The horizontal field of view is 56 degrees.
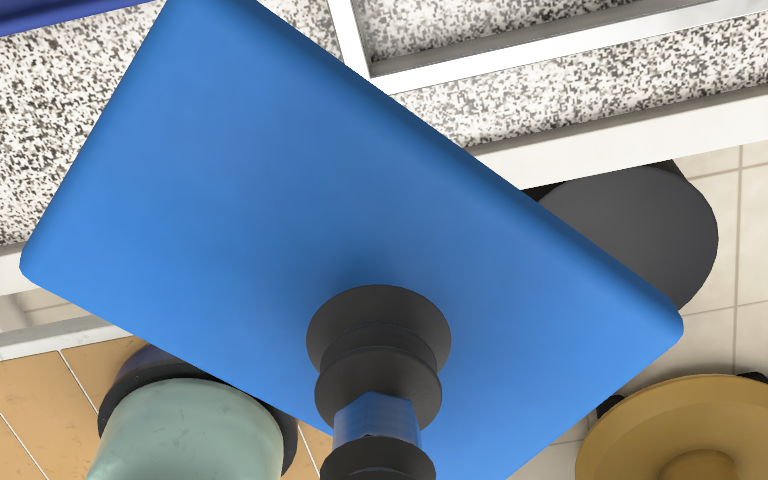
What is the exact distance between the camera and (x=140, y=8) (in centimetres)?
53.7

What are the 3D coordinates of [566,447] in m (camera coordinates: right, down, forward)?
(0.533, 0.607, 2.102)

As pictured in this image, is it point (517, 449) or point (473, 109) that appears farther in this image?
point (473, 109)

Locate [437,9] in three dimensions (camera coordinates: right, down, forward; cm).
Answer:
(4.0, -17.3, 53.9)

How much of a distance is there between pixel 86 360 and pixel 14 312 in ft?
4.369

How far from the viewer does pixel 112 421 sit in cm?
57.5

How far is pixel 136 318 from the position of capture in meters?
0.121

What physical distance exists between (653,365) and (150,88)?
201.7 cm

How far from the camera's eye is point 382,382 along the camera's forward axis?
10.7cm

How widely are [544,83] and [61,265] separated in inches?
19.89

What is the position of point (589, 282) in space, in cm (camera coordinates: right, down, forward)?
(3.3, 0.7, 11.7)

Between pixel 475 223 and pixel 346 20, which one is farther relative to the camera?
pixel 346 20

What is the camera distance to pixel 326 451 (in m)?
0.698

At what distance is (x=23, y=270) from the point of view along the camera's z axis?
0.116m

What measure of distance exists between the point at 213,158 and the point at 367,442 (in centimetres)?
4.6

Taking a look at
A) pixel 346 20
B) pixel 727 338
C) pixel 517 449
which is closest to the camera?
pixel 517 449

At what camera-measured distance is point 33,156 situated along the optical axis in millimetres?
602

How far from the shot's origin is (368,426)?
9.9 centimetres

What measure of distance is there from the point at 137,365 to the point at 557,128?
39.9 centimetres

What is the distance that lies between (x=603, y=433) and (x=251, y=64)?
198.5cm

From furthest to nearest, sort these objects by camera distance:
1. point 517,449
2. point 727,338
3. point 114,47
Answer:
point 727,338 → point 114,47 → point 517,449

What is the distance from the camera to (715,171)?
5.327ft

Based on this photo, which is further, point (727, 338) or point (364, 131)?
point (727, 338)
